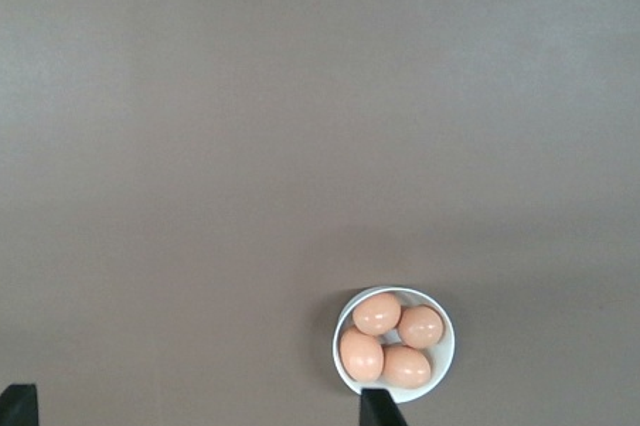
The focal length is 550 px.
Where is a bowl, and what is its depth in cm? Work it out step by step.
Pixel: (439, 354)
Edges: (336, 329), (452, 357)
Size in pixels = √((452 − 336)² + (357 − 329)²) = 119 px
True size ≈ 11.3 cm
Depth = focal length × true size ÷ size in pixels = 550 × 11.3 ÷ 119 = 52.2 cm
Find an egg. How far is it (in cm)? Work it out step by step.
Pixel: (360, 350)
Edges: (361, 333), (361, 381)
Size in pixels = 381 − 333 = 48 px
True size ≈ 4.5 cm
Depth = focal length × true size ÷ size in pixels = 550 × 4.5 ÷ 48 = 51.6 cm
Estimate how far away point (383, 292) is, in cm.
54.9
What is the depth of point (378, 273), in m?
0.56
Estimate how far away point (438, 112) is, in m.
0.54
